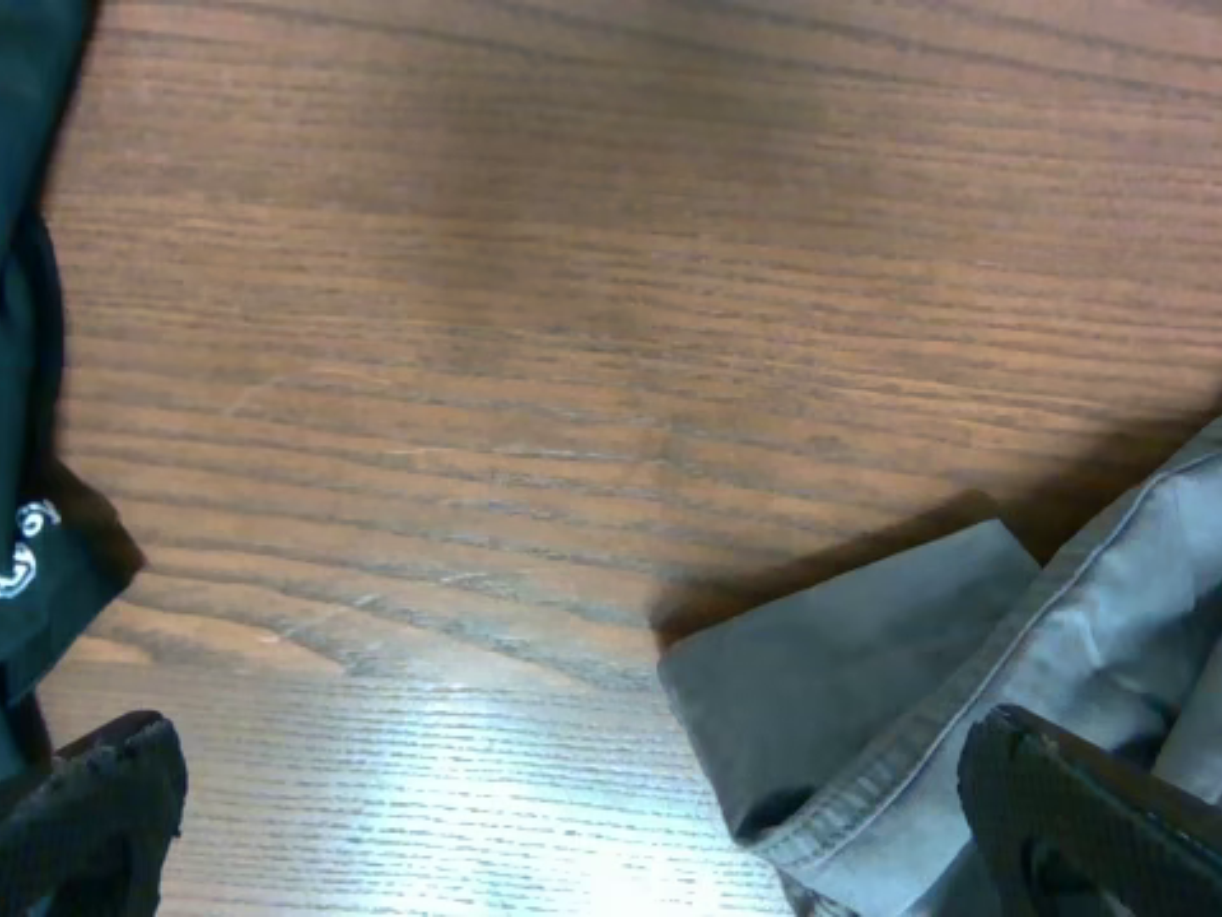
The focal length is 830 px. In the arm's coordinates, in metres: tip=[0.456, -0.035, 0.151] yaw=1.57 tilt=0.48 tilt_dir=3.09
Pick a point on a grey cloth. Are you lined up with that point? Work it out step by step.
Grey cloth: at (1185, 640)
Where the gripper would land: (559, 579)
Error right in the image ≈ 0.183 m
Error up in the image ≈ -0.015 m
Image right, in the arm's axes = (cos(yaw), sin(yaw)) = (cos(1.57), sin(1.57)) = (0.001, 1.000)
Image up, in the arm's axes = (-sin(yaw), cos(yaw)) = (-1.000, 0.001)
Move = error right × image right + error up × image up = 0.183 × (0.001, 1.000) + (-0.015) × (-1.000, 0.001) = (0.015, 0.183) m
New position = tip + move = (0.456, -0.035) + (0.015, 0.183) = (0.471, 0.148) m
Distance to move = √(0.015² + 0.183²) = 0.184 m
Lined up (within 0.02 m)? 0.184 ≥ 0.02, so no
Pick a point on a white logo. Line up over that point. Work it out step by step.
White logo: at (36, 513)
Where the gripper would land: (559, 579)
Error right in the image ≈ -0.151 m
Error up in the image ≈ 0.019 m
Image right, in the arm's axes = (cos(yaw), sin(yaw)) = (cos(1.57), sin(1.57)) = (0.001, 1.000)
Image up, in the arm's axes = (-sin(yaw), cos(yaw)) = (-1.000, 0.001)
Move = error right × image right + error up × image up = -0.151 × (0.001, 1.000) + 0.019 × (-1.000, 0.001) = (-0.019, -0.151) m
New position = tip + move = (0.456, -0.035) + (-0.019, -0.151) = (0.437, -0.186) m
Distance to move = √((-0.019)² + (-0.151)²) = 0.152 m
Already lined up (within 0.02 m)? 0.152 ≥ 0.02, so no
